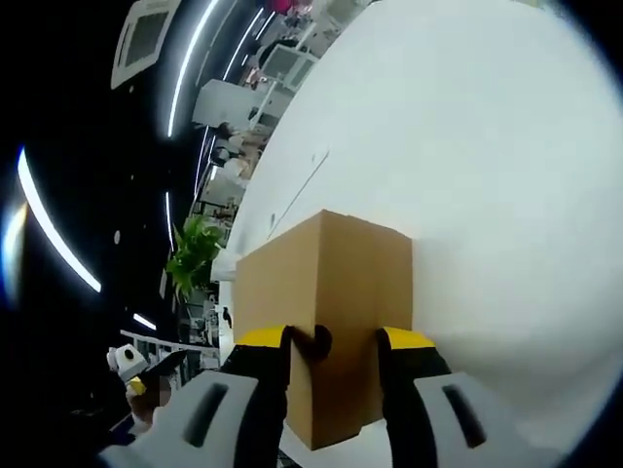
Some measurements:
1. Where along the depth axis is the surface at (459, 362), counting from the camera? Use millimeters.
104 mm.
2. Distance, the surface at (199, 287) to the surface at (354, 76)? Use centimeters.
87.8 cm.
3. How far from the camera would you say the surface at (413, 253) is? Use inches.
6.5 in.
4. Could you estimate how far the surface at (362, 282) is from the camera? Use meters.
0.115 m.
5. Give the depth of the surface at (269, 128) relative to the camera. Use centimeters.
297.7 cm.
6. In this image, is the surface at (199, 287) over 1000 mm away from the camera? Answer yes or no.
No.
